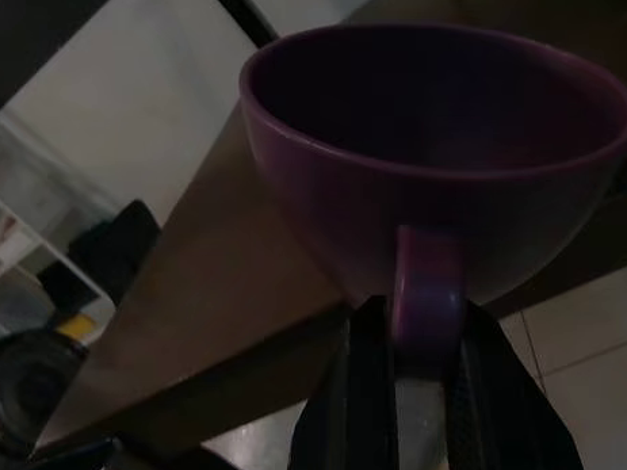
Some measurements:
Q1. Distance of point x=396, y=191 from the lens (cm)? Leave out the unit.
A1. 9.2

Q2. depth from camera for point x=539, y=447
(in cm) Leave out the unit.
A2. 6.8

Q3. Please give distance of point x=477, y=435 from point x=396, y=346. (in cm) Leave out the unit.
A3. 2.0

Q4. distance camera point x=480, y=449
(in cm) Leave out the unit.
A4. 6.9

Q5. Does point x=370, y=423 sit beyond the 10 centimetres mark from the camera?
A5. no

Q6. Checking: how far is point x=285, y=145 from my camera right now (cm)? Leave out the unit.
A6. 10.2

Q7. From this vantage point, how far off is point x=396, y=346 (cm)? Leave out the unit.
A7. 8.6

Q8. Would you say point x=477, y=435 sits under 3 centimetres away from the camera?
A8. no

